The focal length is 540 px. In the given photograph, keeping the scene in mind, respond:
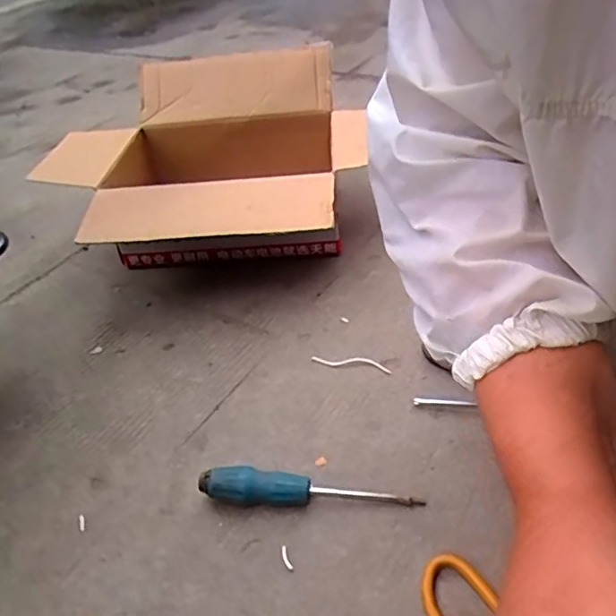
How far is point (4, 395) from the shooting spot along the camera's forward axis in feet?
1.99

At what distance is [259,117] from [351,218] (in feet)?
0.73

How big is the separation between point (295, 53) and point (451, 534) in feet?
2.36

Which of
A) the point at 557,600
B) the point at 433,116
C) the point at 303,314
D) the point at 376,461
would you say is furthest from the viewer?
the point at 303,314

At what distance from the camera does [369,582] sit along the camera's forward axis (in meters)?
0.42

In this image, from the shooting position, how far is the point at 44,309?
72.0 centimetres

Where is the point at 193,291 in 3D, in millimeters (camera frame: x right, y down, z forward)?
(-153, -22, 725)

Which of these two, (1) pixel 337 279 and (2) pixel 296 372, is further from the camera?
(1) pixel 337 279

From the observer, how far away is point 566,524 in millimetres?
208

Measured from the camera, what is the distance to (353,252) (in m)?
0.76

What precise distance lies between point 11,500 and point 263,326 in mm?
313

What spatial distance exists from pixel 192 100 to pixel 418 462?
0.65 metres

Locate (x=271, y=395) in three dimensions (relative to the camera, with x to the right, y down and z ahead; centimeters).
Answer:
(-3.9, 9.3, 57.6)

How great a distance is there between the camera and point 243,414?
0.56 m

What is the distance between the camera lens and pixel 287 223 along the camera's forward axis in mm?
612

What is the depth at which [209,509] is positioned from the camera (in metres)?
0.48

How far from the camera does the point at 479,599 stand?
0.41m

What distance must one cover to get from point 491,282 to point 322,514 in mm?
291

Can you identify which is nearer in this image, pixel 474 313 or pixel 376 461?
pixel 474 313

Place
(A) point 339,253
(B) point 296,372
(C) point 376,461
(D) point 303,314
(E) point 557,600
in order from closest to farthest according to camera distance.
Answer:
(E) point 557,600
(C) point 376,461
(B) point 296,372
(D) point 303,314
(A) point 339,253

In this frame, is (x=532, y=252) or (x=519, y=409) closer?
(x=519, y=409)

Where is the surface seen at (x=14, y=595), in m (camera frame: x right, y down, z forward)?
(-0.240, 0.236, 0.444)

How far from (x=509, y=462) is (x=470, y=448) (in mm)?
284
